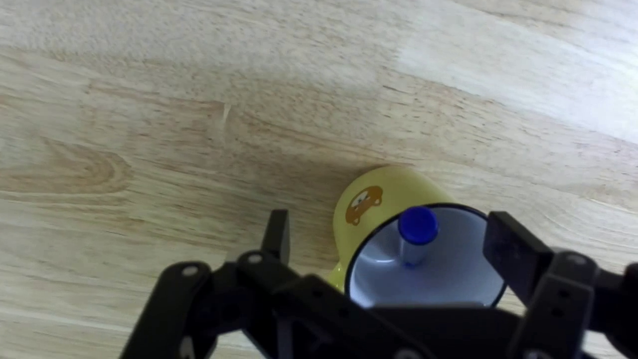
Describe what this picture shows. A black robot gripper is over a yellow mug with a brown cartoon design and a blue-ended marker inside, on a light wooden surface.
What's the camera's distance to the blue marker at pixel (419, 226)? 18.7cm
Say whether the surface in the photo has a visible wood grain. Yes, it does.
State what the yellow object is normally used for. It is normally used for holding drinks.
